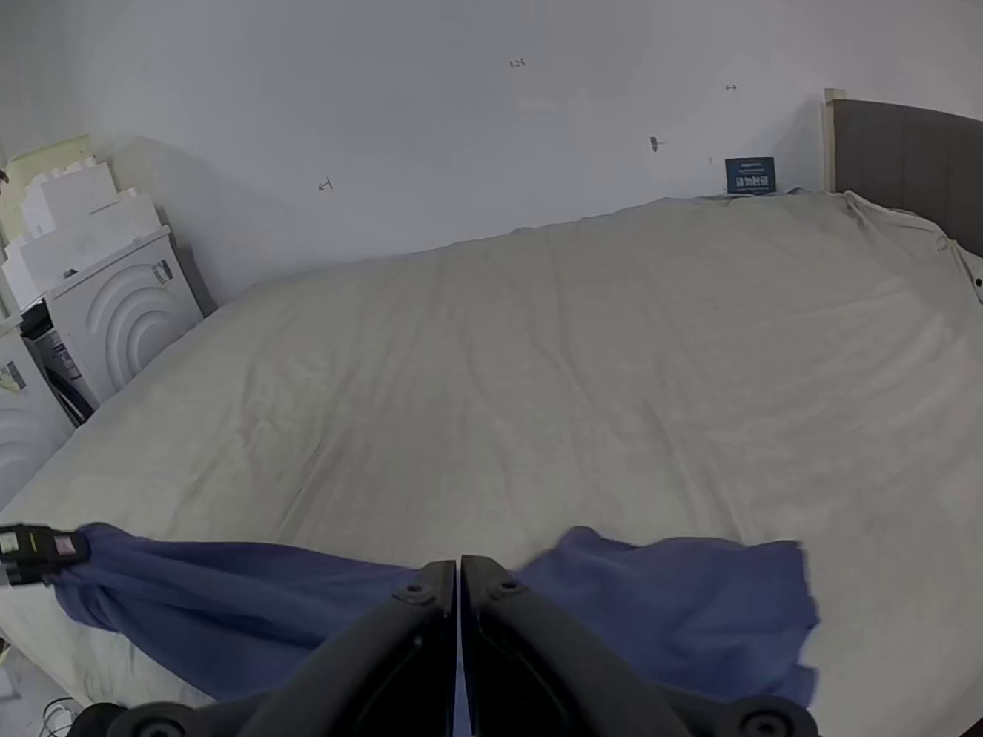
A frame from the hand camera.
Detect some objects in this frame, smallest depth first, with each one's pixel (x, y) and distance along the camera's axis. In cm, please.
1. white washing machine: [112, 317], 95.2 cm
2. dark blue box: [745, 176], 98.7 cm

